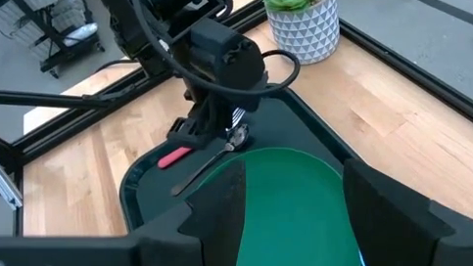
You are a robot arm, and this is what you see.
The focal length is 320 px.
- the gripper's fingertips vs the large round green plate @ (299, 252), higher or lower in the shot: higher
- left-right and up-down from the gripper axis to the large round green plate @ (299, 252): right: 36 millimetres; down: 252 millimetres
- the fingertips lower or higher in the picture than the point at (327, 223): higher
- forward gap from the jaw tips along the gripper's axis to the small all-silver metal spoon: 406 millimetres
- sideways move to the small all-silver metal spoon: left: 54 millimetres
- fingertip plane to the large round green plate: 227 millimetres
